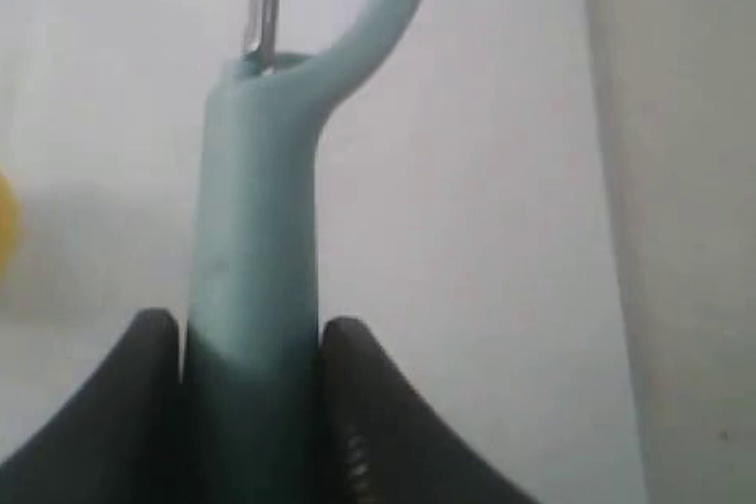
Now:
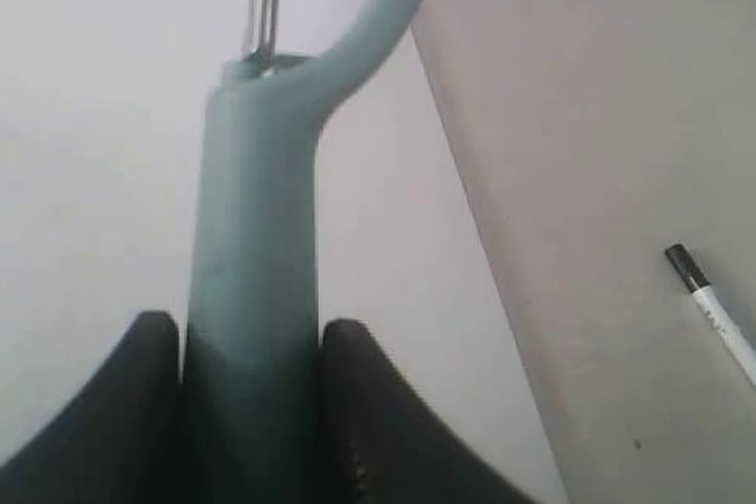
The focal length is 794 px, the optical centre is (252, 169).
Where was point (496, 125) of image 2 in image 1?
[642, 72]
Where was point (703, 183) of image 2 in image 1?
out of view
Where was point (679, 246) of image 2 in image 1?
out of view
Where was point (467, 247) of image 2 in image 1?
[590, 206]
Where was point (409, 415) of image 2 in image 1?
on the gripper
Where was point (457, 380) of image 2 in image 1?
[556, 350]
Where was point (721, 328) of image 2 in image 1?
out of view
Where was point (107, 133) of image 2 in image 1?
[220, 1]
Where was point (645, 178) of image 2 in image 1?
out of view
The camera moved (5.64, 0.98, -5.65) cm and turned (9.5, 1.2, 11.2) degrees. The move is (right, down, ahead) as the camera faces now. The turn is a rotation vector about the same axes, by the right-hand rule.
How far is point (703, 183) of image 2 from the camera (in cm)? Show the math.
Match in image 1: out of view, so can't triangulate
Estimated depth ≈ 62.3 cm
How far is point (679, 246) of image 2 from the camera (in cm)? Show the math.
Match in image 1: out of view, so can't triangulate
Estimated depth ≈ 56.6 cm
